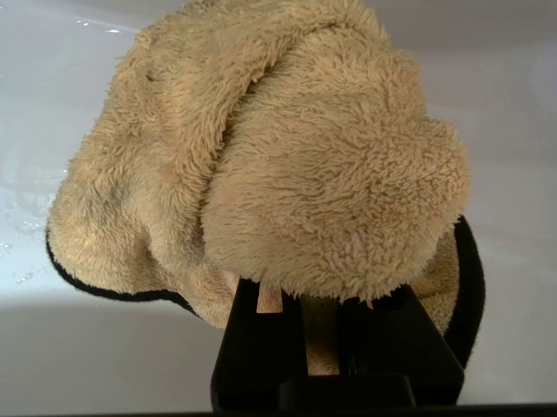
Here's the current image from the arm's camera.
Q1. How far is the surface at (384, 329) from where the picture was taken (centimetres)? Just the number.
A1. 7.8

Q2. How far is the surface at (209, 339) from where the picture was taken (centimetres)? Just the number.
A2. 29.3

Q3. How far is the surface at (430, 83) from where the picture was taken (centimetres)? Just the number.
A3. 25.1

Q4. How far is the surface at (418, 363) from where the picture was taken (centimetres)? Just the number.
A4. 7.1

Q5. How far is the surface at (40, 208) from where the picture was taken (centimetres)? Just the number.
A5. 29.5

